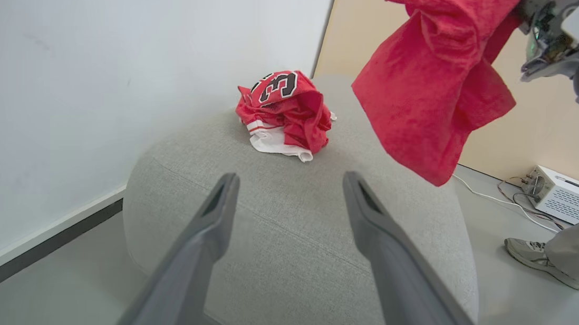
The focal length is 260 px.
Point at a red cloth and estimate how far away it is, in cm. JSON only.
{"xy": [282, 102], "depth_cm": 40.4}
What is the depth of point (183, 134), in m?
0.434
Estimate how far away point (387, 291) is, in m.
0.068
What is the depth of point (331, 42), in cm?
148.4
